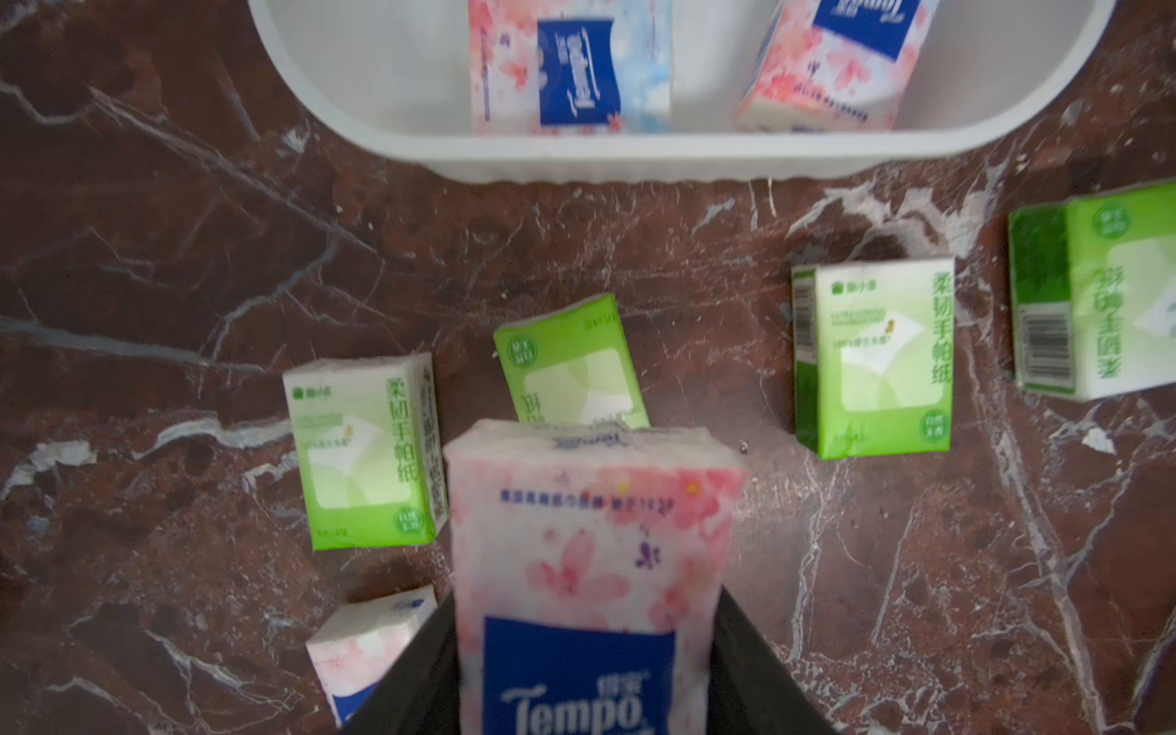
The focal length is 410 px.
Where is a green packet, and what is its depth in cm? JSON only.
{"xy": [565, 358], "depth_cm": 16.2}
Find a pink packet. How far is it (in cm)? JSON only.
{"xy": [594, 519], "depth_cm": 6.6}
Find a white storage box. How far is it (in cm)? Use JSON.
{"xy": [373, 59], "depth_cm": 16.2}
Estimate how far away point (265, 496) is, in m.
0.20
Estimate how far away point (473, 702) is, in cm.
6.9
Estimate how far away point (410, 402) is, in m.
0.17
